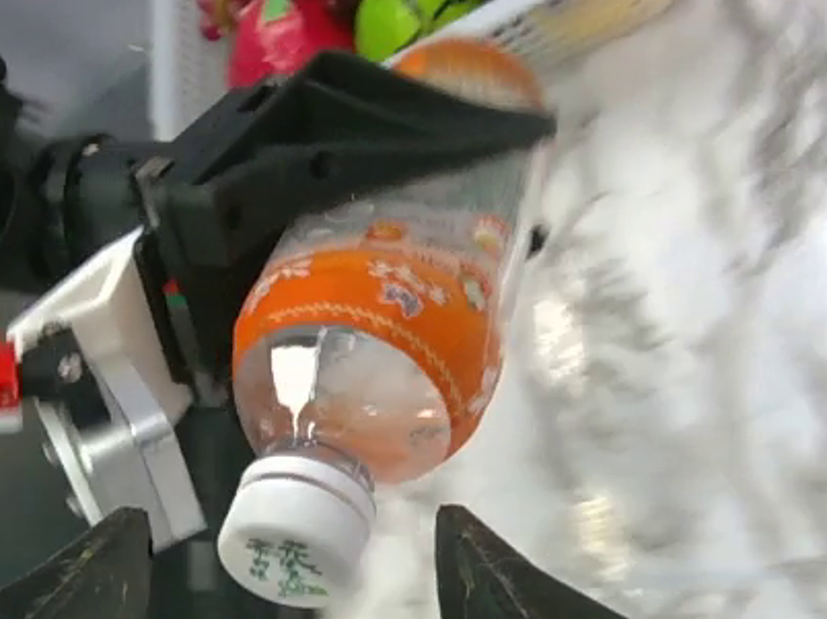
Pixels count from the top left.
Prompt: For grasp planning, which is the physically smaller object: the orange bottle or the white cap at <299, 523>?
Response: The white cap

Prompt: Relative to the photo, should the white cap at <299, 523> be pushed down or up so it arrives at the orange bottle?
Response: Up

